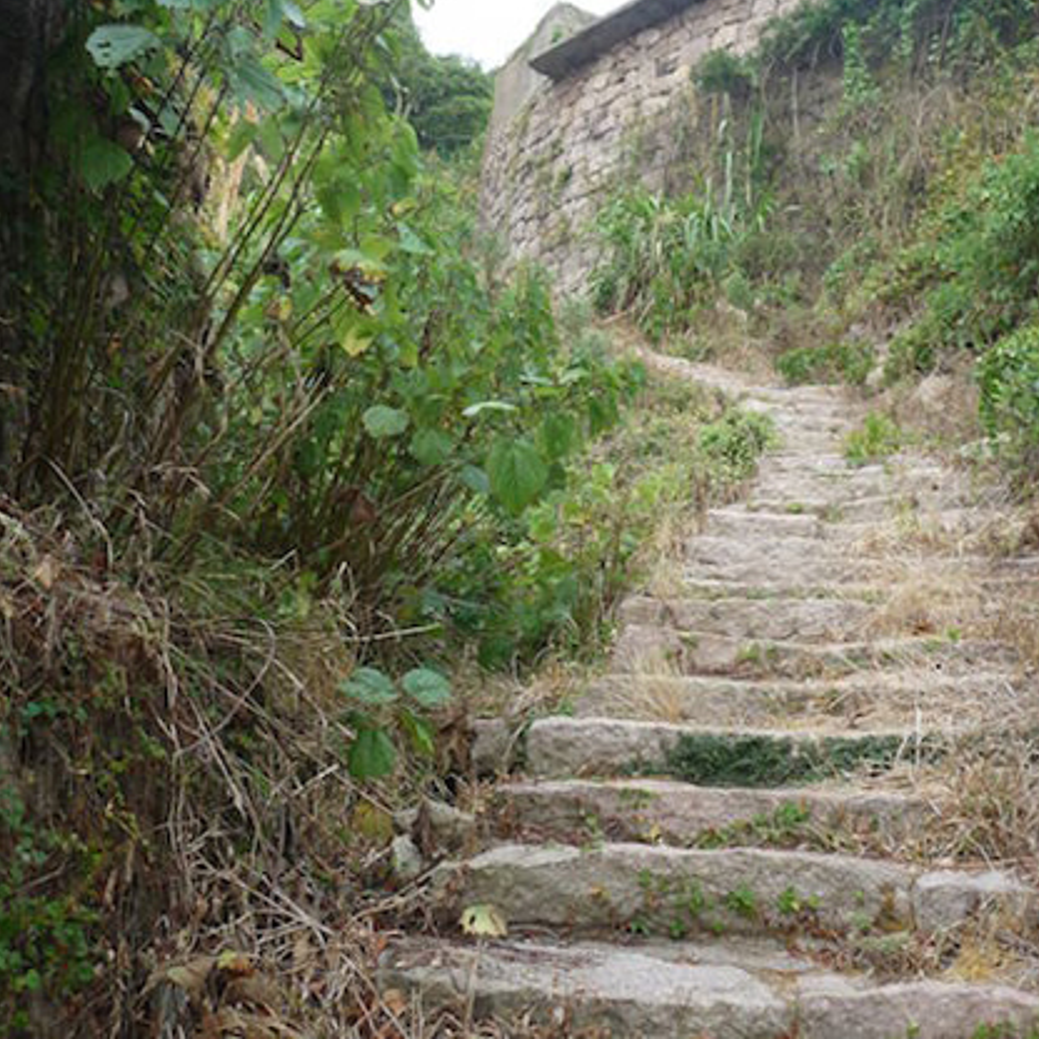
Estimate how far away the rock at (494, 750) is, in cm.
279.3
